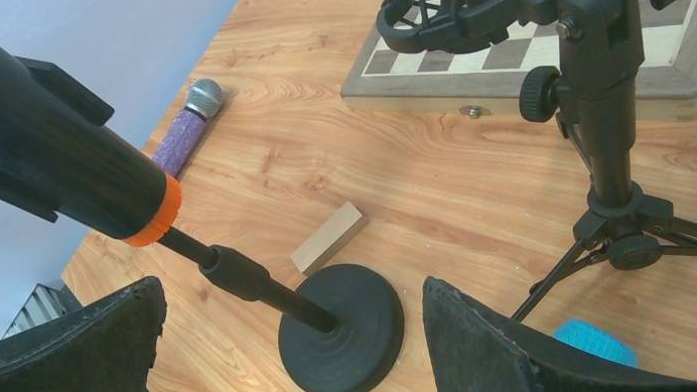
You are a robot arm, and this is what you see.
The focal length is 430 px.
**Question:** Is the wooden block less than 0.58 m away from the gripper tips or not?
**Answer:** Yes.

**Question:** Give the depth of the long black microphone relative to the camera. Answer in a sentence.
**Answer:** It's about 0.118 m away.

**Question:** From the jaws, how far left or right is the round-based stand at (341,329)? Tell me briefly.
**Answer:** About 0.034 m to the right.

**Question:** How far is the shock mount from the end effector fingertips? Tell me briefly.
**Answer:** Roughly 0.134 m.

